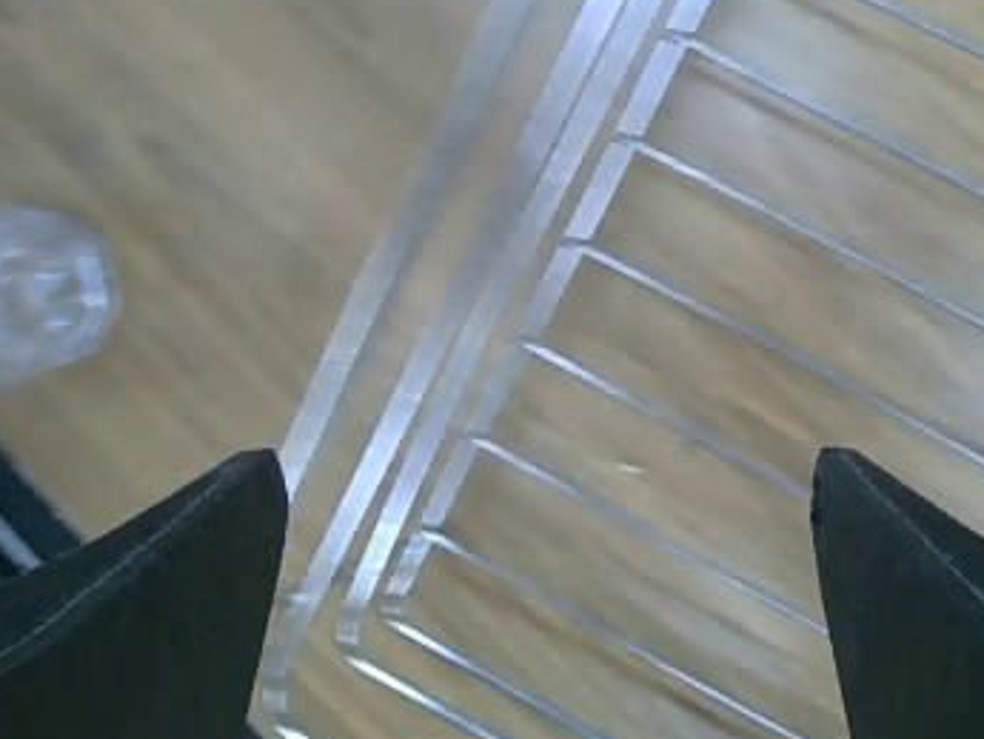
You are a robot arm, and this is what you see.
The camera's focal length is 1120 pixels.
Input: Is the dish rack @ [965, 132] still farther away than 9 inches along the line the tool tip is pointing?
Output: no
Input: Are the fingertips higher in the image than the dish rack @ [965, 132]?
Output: no
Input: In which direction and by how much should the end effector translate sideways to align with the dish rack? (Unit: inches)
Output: right 4.3
